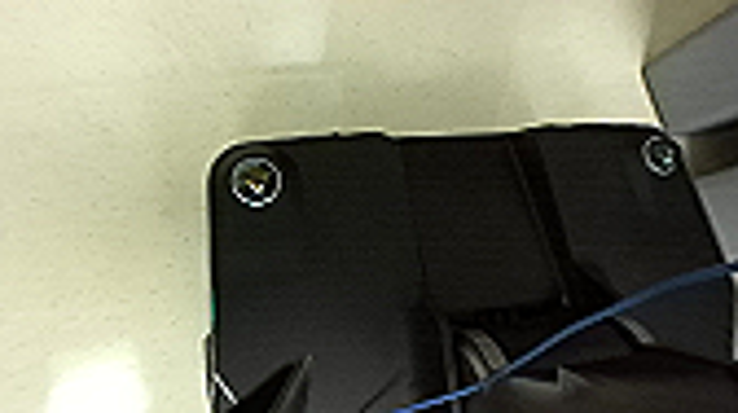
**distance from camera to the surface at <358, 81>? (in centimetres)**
About 81.2 cm.

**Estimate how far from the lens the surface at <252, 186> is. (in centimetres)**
Estimated at 44.0 cm.

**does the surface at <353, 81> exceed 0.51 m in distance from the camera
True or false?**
true

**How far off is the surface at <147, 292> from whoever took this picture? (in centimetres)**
66.9 cm or so.

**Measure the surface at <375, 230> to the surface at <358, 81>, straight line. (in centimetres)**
Roughly 45.6 cm in a straight line.

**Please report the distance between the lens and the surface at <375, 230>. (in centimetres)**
Roughly 45.6 cm.

